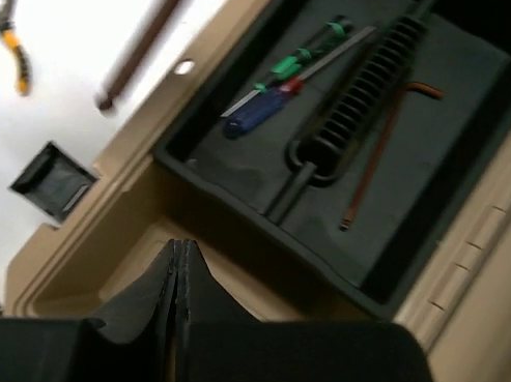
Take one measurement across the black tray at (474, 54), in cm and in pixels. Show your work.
Real span ≈ 19.8 cm
Edges: (261, 15), (480, 173)
Span in the image = √((480 - 261)² + (173 - 15)²) = 270 px
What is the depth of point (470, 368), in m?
0.245
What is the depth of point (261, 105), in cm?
33.7
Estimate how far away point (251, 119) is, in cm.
33.5
